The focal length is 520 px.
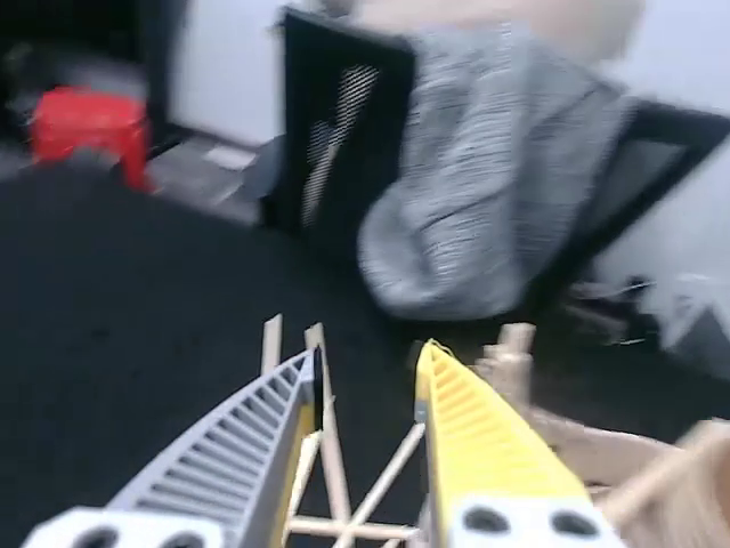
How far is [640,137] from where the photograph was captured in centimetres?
48.9

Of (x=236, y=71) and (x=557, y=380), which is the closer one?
(x=557, y=380)

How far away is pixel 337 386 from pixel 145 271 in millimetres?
201

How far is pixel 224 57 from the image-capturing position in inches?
73.11

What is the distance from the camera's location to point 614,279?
63.97 inches

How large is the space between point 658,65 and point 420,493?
4.730ft

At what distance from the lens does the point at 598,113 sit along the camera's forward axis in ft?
1.433

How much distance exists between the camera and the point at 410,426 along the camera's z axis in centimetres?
38.7

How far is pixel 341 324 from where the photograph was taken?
1.500 feet

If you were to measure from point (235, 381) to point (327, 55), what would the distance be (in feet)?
0.977

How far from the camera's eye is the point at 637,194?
56.9 cm

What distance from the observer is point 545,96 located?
16.83 inches

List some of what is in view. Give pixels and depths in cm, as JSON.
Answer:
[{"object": "loose wooden chopsticks", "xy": [332, 456], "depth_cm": 35.3}]

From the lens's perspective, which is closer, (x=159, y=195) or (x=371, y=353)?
(x=371, y=353)

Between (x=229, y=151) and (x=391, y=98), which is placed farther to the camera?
(x=229, y=151)

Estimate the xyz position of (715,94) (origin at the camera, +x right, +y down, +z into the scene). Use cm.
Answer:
(93.6, -44.5, 133.0)

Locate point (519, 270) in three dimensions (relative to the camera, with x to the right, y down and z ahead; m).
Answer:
(0.165, 0.003, 0.512)

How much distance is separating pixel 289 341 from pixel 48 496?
19.2 cm
